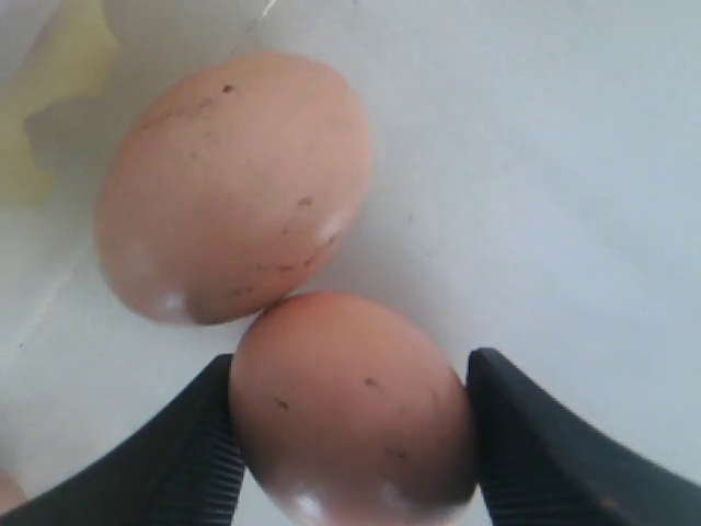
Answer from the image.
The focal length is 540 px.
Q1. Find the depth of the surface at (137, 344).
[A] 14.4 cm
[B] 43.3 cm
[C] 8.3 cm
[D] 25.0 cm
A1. A

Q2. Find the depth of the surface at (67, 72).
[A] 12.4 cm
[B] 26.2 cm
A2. A

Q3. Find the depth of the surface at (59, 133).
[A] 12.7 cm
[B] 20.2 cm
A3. A

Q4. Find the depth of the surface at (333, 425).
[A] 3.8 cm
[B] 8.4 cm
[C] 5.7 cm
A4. B

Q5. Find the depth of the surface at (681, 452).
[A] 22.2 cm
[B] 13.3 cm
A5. B

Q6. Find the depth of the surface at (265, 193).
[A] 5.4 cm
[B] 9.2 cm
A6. B

